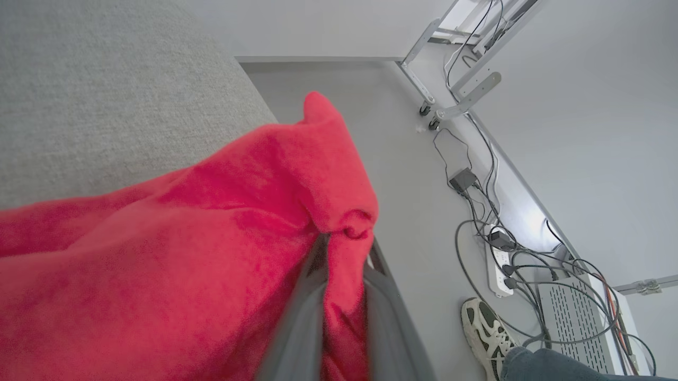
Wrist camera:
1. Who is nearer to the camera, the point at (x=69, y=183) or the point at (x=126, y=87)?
The nearer to the camera, of the point at (x=69, y=183) and the point at (x=126, y=87), is the point at (x=69, y=183).
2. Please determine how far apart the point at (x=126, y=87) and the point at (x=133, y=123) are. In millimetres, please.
The point at (x=133, y=123) lies at a distance from the point at (x=126, y=87) of about 36 millimetres.
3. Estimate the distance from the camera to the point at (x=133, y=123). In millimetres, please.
The camera is separated from the point at (x=133, y=123) by 179 millimetres.
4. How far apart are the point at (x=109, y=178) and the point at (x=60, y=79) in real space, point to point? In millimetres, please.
Measured in 3D, the distance from the point at (x=109, y=178) to the point at (x=60, y=79) is 89 millimetres.
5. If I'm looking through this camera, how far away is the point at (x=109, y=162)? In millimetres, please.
The photo places the point at (x=109, y=162) at a depth of 161 millimetres.
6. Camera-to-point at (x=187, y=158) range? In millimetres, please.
The camera sees the point at (x=187, y=158) at a depth of 183 millimetres.
